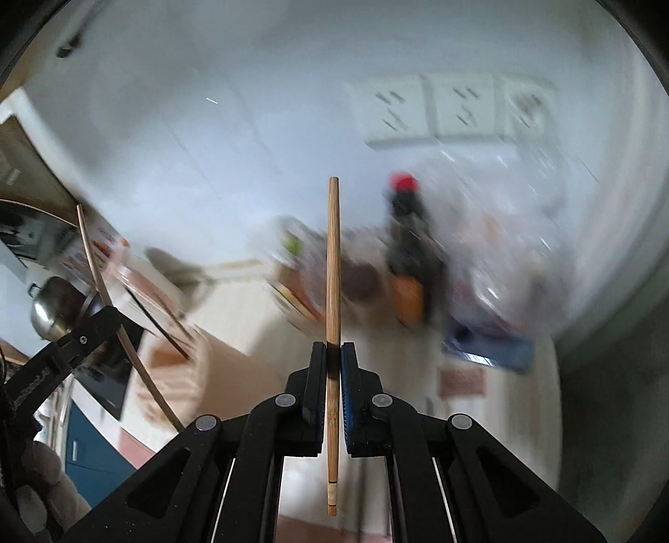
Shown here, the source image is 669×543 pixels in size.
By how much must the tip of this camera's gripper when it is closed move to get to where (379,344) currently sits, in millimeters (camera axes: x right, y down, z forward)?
(71, 62, 280)

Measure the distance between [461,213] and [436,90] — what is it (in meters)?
0.165

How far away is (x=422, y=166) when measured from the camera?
1.015 feet

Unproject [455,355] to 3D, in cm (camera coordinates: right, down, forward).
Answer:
(18.7, 11.1, 36.0)

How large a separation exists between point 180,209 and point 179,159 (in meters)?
0.126

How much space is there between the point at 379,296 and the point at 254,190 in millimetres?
253

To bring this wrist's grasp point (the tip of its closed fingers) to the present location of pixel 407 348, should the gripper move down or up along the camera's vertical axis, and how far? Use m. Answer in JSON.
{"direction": "down", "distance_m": 0.067}

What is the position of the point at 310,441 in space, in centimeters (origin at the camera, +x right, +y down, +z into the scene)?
(-0.7, 4.4, 6.2)

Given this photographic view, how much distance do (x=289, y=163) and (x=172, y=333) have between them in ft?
0.938

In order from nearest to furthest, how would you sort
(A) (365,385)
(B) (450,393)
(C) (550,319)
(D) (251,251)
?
(A) (365,385) → (C) (550,319) → (B) (450,393) → (D) (251,251)

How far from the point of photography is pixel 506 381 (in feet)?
1.030

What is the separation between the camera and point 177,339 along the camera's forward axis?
0.290 meters

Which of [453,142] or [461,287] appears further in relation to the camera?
[461,287]

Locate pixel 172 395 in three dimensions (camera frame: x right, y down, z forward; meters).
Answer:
(-0.190, 0.130, 0.238)

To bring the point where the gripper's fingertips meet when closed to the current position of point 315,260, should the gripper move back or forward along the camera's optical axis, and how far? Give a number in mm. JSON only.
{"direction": "forward", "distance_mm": 212}

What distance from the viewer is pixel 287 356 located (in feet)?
1.460

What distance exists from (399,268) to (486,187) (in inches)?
6.78

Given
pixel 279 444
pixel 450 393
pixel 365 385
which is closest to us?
pixel 279 444

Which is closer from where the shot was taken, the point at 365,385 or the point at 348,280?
the point at 365,385

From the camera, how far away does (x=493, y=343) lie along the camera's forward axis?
0.346 m

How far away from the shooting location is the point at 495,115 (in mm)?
219

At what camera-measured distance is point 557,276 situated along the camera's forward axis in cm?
25.0

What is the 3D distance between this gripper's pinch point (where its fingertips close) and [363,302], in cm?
22.3

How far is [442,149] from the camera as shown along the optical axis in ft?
0.924

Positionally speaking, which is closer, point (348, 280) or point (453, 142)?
point (453, 142)

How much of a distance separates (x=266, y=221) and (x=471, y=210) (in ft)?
1.073

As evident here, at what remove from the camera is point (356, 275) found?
35.3 cm
